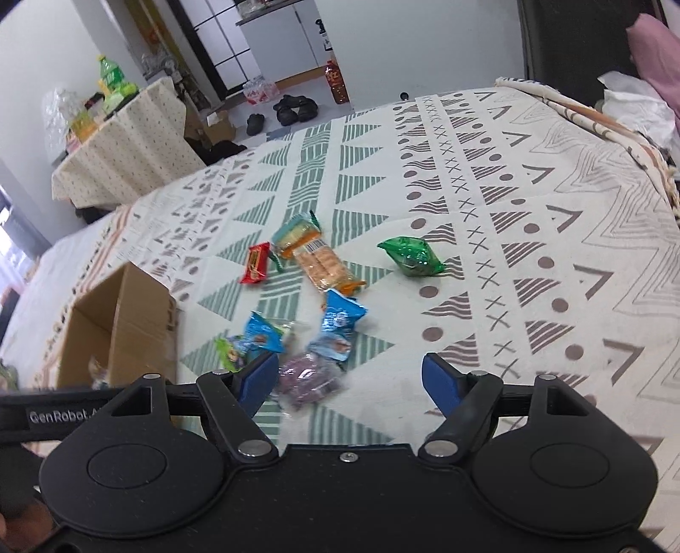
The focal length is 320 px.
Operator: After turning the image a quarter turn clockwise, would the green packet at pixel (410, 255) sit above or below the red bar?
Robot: Below.
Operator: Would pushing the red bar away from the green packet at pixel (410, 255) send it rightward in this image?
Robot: No.
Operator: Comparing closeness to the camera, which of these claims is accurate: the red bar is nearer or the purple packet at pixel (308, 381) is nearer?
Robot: The purple packet is nearer.
